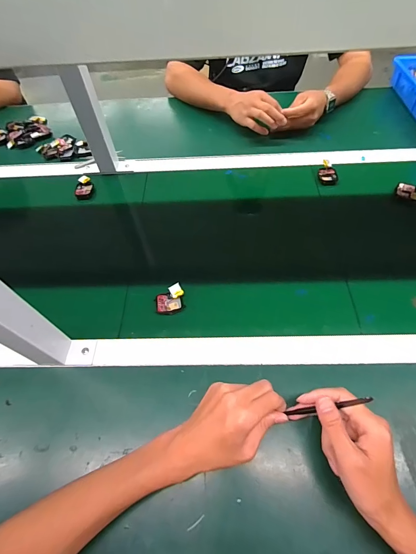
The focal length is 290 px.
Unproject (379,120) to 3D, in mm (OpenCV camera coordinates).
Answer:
(425, -388, 726)

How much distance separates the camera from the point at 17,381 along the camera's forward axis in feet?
1.377

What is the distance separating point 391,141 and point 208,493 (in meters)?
0.774

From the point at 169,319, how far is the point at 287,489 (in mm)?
267

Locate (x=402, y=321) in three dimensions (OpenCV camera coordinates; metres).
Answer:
(0.306, 0.069, 0.461)

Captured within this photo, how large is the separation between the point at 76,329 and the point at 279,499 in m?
0.359

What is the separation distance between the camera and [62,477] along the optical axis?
35.2 centimetres

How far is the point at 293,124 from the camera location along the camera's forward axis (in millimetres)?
685

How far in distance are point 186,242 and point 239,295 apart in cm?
48.3

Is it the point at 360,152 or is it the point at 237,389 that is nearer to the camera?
the point at 237,389

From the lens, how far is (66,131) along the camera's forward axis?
2.532ft

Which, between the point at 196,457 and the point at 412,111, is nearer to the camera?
the point at 196,457

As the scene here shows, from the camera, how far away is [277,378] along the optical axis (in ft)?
1.341

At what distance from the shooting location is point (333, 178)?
0.615 meters

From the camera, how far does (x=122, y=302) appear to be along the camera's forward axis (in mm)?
484

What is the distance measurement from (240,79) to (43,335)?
0.938 m

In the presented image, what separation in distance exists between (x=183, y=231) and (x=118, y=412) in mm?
582

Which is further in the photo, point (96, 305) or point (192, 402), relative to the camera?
point (96, 305)

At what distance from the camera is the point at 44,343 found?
15.18 inches

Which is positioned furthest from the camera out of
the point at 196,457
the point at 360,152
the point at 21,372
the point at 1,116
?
the point at 1,116

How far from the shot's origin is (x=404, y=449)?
35.5 centimetres

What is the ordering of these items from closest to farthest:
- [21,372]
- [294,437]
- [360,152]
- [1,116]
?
[294,437] → [21,372] → [360,152] → [1,116]

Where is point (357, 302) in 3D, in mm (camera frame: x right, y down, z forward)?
(240, 42, 470)
